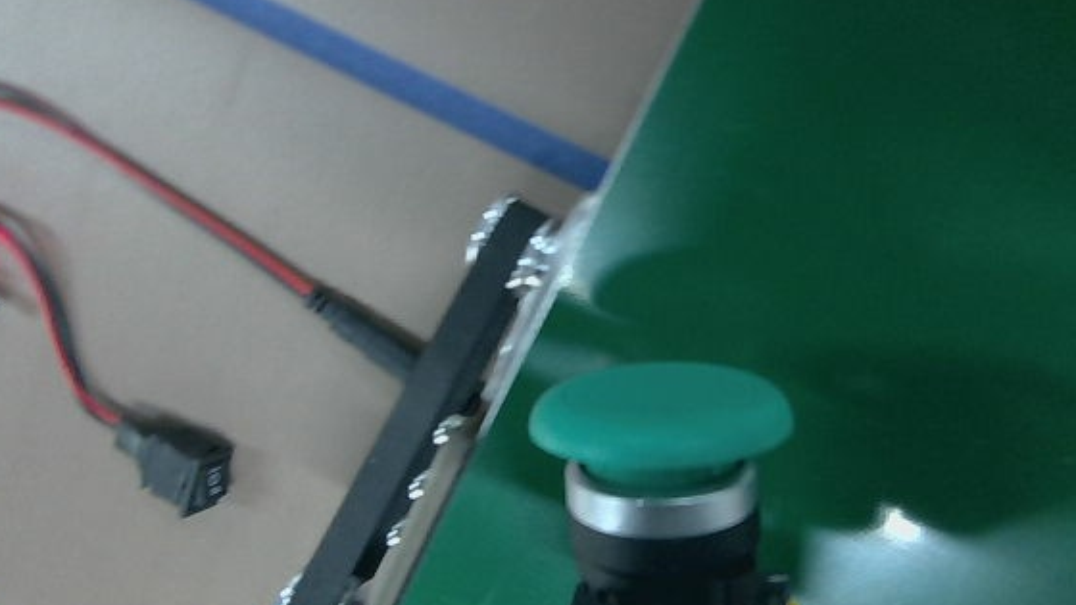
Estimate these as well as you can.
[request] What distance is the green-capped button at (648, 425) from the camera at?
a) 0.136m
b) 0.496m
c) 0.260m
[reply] a)
